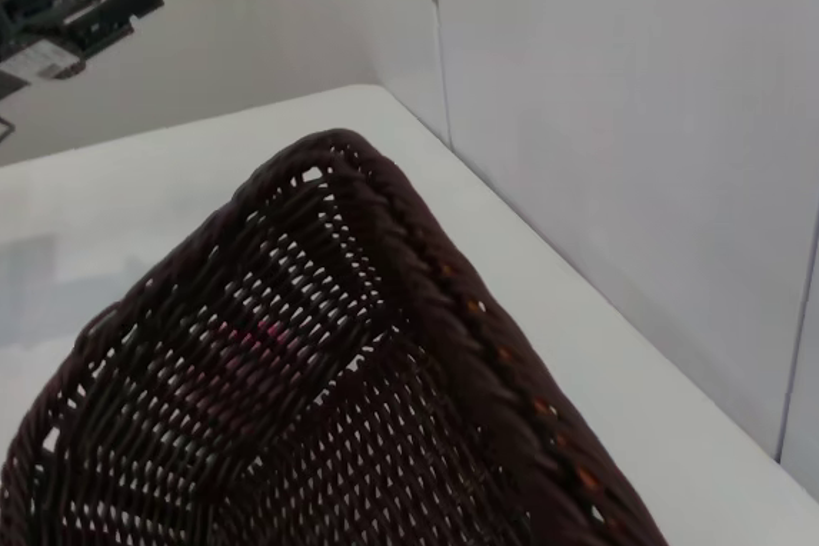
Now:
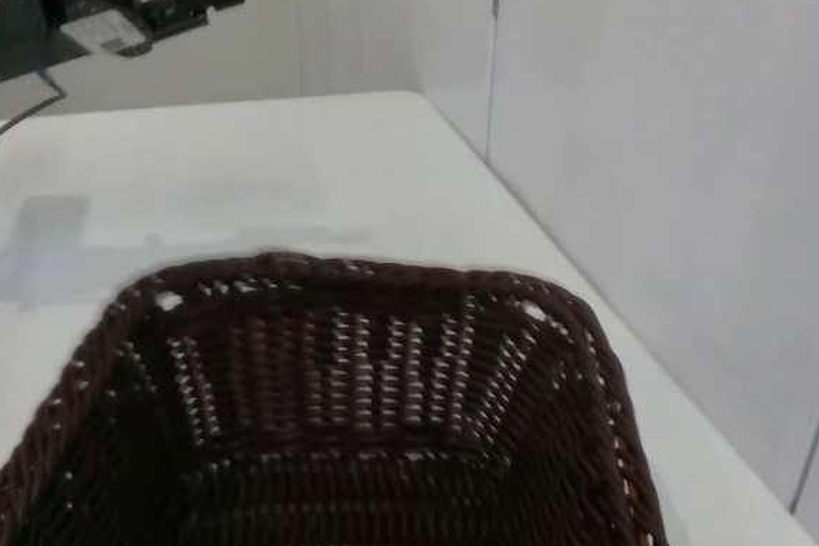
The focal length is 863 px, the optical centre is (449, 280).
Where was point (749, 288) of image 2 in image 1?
[708, 247]
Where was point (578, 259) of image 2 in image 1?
[547, 234]
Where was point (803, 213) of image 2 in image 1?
[748, 170]
